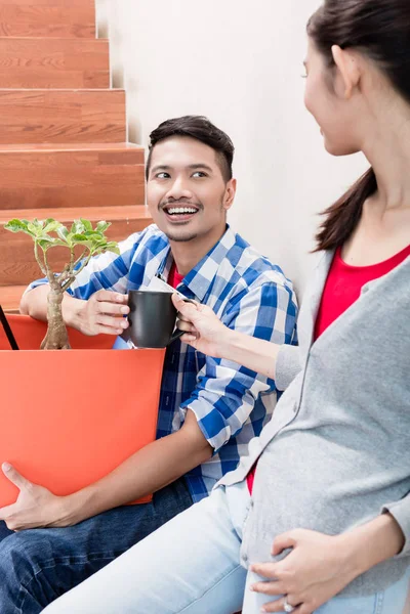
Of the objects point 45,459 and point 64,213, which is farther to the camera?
point 64,213

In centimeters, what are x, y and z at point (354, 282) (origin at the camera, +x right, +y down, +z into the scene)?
(19, -3, 102)

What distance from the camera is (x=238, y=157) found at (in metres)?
2.00

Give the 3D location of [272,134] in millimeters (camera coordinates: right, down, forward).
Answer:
(147, -379, 1769)

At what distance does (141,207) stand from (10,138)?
0.60 meters

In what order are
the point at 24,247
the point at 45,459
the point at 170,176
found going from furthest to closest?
1. the point at 24,247
2. the point at 170,176
3. the point at 45,459

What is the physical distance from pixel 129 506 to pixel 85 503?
11cm

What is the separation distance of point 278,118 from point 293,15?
22 cm

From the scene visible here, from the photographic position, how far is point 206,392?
145 centimetres

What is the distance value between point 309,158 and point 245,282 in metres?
0.29

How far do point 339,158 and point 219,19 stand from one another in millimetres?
774

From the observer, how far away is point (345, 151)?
100 centimetres

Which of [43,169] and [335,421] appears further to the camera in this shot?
[43,169]

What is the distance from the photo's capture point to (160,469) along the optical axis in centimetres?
139

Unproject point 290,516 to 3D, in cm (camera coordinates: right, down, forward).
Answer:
(11, 26, 99)

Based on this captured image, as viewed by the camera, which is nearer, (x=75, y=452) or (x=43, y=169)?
(x=75, y=452)

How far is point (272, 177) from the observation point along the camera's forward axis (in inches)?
70.5

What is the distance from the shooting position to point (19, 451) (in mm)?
1307

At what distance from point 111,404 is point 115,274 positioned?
54cm

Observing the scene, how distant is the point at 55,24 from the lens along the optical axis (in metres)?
3.45

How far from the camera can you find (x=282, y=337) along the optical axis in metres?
1.49

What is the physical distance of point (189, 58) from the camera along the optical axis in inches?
93.2

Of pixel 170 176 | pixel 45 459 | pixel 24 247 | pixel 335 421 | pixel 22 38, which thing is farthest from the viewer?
pixel 22 38
